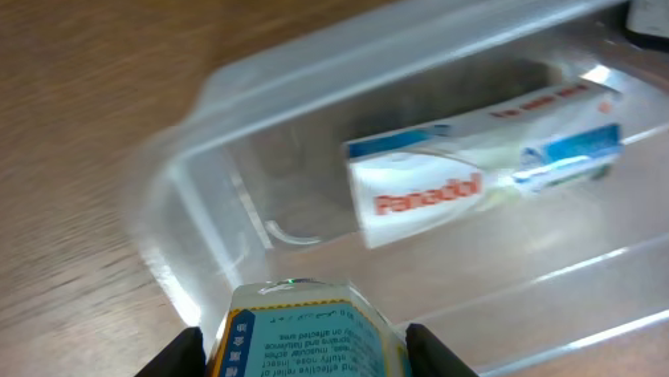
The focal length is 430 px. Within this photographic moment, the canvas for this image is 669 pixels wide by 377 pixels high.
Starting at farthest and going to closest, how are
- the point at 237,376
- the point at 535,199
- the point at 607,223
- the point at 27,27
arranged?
the point at 607,223, the point at 535,199, the point at 27,27, the point at 237,376

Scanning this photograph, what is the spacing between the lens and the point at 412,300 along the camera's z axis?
283 millimetres

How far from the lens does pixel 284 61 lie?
0.193 meters

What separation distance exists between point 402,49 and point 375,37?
1.4cm

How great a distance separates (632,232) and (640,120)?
3.31 inches

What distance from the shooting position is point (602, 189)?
267 millimetres

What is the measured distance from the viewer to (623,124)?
0.809 feet

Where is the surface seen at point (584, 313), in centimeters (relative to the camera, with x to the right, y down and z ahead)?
(18.4, 9.2, 32.4)

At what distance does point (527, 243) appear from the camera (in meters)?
0.277

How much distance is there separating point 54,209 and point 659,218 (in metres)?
0.359

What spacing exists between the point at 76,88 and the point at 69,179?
4.6cm

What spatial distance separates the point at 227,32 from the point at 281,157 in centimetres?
6.4

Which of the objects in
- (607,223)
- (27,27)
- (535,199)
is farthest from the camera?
(607,223)

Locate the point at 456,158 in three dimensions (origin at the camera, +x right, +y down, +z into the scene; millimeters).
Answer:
(53, -13, 191)

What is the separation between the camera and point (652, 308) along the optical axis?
1.100ft

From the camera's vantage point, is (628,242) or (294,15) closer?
(294,15)

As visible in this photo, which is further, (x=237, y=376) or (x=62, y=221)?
(x=62, y=221)

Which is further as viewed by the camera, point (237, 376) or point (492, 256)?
point (492, 256)

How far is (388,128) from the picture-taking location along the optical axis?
219mm

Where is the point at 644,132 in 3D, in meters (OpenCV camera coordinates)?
(0.175, -0.032, 0.252)

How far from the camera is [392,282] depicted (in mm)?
271

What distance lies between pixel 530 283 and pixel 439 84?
0.163 m

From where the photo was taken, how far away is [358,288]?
10.60 inches
